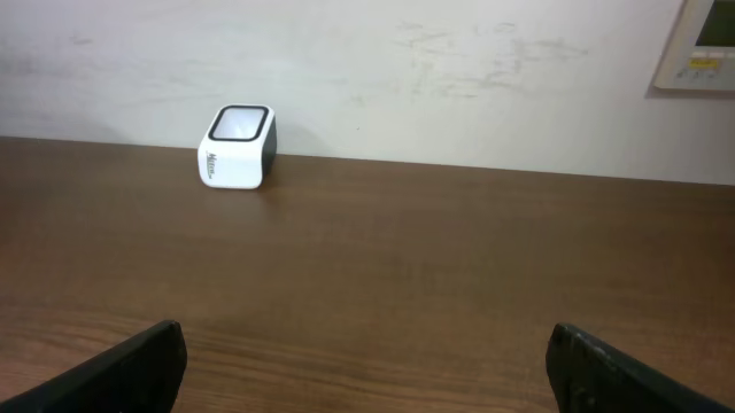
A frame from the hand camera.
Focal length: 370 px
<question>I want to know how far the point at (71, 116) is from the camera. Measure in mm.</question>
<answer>Approx. 665 millimeters</answer>
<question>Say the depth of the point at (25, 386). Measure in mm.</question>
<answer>Approx. 264 millimeters</answer>
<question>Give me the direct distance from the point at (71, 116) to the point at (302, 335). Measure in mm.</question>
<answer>Approx. 653 millimeters</answer>
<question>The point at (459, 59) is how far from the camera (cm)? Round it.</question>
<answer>Approx. 54 centimeters</answer>
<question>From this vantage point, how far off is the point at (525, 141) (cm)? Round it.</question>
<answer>Approx. 59 centimeters</answer>
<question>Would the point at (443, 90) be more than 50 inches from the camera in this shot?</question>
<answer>Nope</answer>
